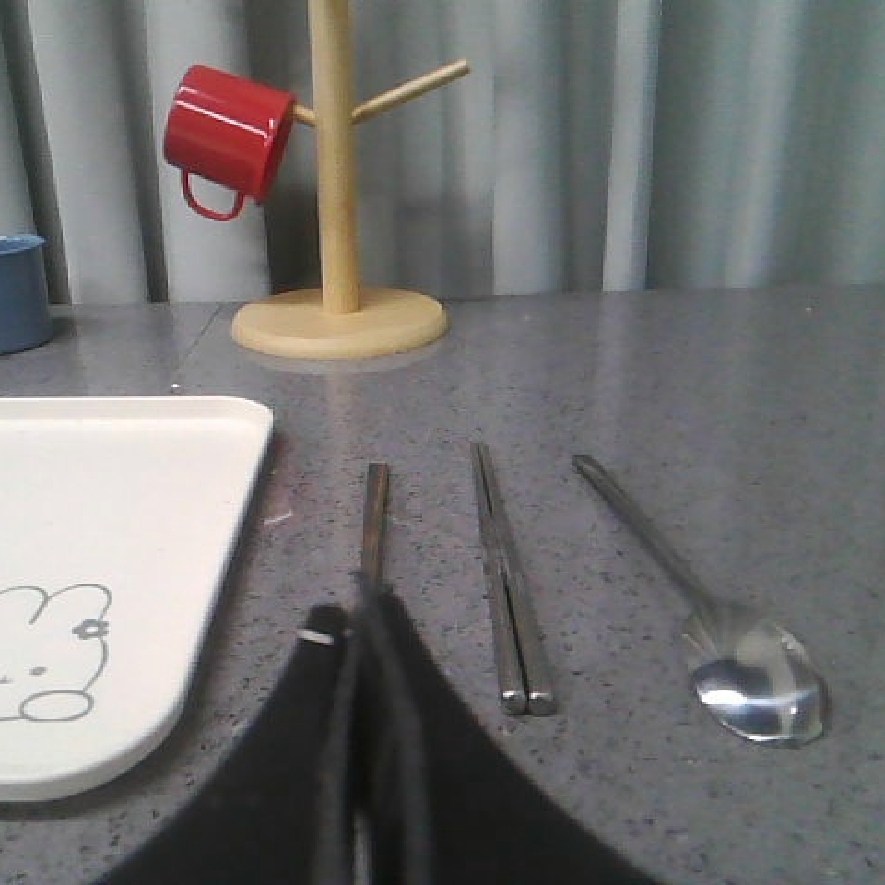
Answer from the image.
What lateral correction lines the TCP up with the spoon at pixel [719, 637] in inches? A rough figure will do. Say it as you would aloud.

Four inches right

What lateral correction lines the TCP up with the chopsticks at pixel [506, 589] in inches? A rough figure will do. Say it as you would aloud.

Two inches right

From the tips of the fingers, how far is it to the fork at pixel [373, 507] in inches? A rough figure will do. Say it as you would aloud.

Ten inches

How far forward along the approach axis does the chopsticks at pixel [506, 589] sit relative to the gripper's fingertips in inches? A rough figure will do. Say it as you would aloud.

Seven inches

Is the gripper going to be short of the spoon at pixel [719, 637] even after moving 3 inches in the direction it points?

Yes

